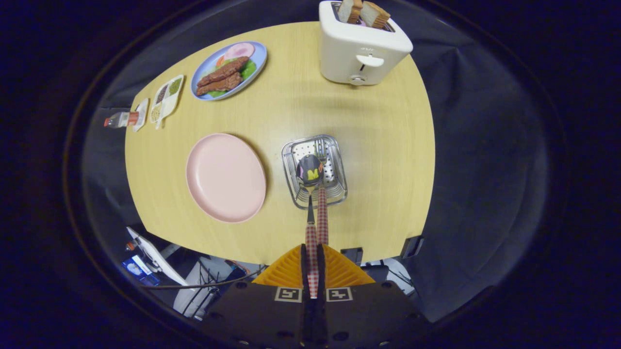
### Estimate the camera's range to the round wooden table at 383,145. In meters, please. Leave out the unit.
0.293

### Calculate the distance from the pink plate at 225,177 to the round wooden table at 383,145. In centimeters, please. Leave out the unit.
34.0

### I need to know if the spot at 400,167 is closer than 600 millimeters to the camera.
yes

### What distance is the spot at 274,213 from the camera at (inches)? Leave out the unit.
12.5

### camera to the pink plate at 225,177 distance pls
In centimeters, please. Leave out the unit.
29.6

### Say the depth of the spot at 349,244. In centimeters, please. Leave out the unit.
33.6

